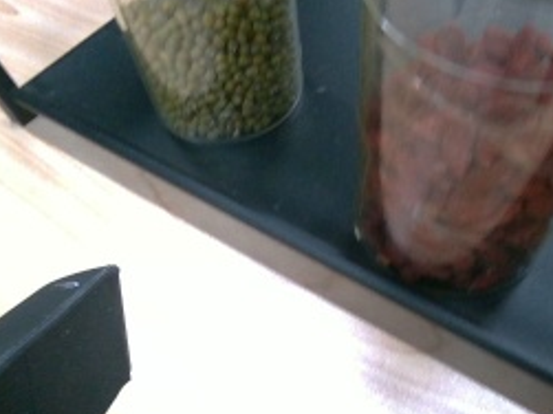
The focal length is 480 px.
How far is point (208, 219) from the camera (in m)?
0.189
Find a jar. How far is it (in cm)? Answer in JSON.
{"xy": [210, 34], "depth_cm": 15.5}
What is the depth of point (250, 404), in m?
0.149
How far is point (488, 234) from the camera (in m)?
0.127
